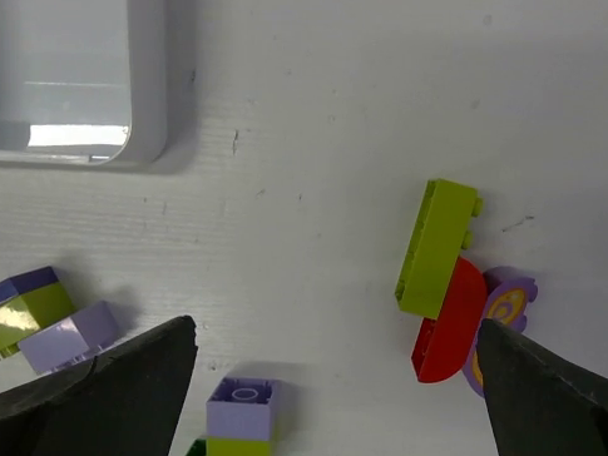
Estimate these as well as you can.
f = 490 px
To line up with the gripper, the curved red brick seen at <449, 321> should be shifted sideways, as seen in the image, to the left.
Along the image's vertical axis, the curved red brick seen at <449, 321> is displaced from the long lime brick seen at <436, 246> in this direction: down.
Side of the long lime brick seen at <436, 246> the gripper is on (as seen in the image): left
